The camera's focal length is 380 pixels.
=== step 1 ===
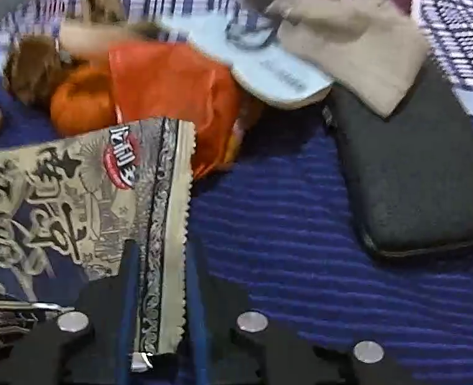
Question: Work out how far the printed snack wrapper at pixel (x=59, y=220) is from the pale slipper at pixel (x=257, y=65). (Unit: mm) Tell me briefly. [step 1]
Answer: 108 mm

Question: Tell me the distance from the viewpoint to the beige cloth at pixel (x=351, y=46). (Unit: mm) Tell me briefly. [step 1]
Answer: I'd say 184 mm.

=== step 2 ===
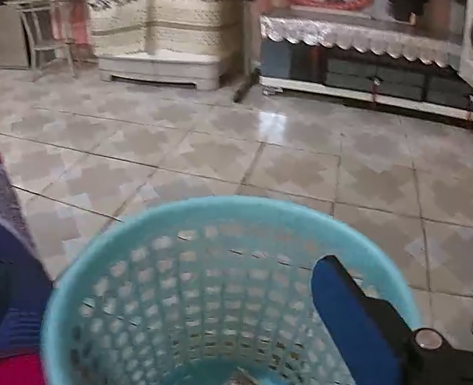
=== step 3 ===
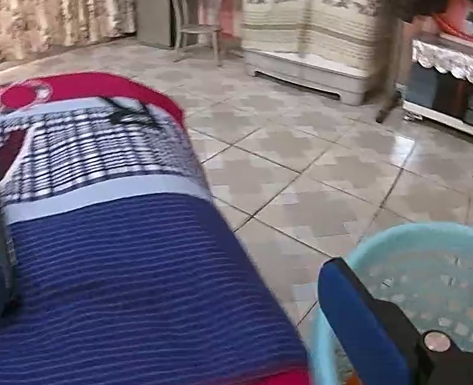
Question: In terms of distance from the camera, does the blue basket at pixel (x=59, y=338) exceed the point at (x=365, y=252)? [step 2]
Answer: No.

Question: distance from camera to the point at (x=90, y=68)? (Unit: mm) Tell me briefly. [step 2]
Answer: Around 2249 mm.

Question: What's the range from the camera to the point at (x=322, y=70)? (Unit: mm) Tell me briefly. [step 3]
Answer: 1853 mm from the camera.

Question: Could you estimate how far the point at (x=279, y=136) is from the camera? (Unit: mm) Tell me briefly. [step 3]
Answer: Roughly 1543 mm.

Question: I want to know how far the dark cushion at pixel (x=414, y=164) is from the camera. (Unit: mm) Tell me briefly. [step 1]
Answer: The depth is 154 mm.

